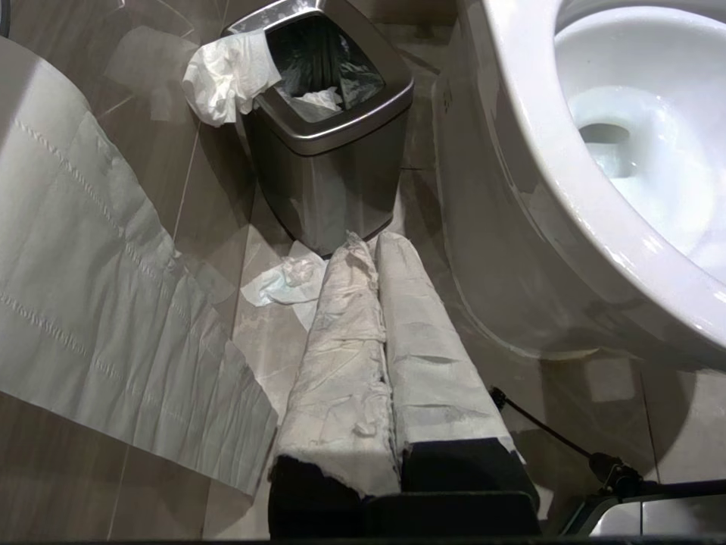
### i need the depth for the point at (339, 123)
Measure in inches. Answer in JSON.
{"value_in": 20.8}

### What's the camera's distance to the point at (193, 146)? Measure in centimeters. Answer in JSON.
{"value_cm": 55.0}

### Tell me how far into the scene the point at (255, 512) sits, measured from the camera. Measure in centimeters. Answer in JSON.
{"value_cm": 64.2}

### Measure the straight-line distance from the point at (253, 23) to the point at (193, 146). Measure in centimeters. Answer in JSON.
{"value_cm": 17.7}

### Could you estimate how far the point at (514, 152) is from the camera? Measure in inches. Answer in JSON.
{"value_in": 16.3}

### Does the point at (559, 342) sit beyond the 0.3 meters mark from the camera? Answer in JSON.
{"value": true}

